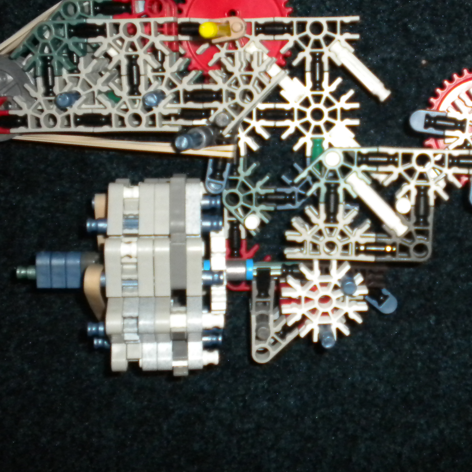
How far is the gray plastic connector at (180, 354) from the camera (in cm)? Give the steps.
Edges: (179, 338), (180, 376)
Actual size ≈ 1.6 cm
Size in the image = √((180 − 179)² + (376 − 338)²) = 38 px
Focal length ≈ 830 px
Distance = focal length × actual size / size in the image = 830 × 1.6 / 38 = 34.9 cm
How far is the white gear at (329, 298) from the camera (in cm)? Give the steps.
Edges: (279, 306), (367, 306)
Actual size ≈ 3.8 cm
Size in the image = 367 − 279 = 88 px
Distance = focal length × actual size / size in the image = 830 × 3.8 / 88 = 35.8 cm
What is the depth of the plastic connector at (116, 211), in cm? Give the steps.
Edges: (118, 180), (116, 235)
Actual size ≈ 2.3 cm
Size in the image = √((118 − 116)² + (235 − 180)²) = 55 px
Distance = focal length × actual size / size in the image = 830 × 2.3 / 55 = 34.7 cm
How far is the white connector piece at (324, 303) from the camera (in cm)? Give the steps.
Edges: (279, 306), (367, 306)
Actual size ≈ 3.8 cm
Size in the image = 367 − 279 = 88 px
Distance = focal length × actual size / size in the image = 830 × 3.8 / 88 = 35.8 cm
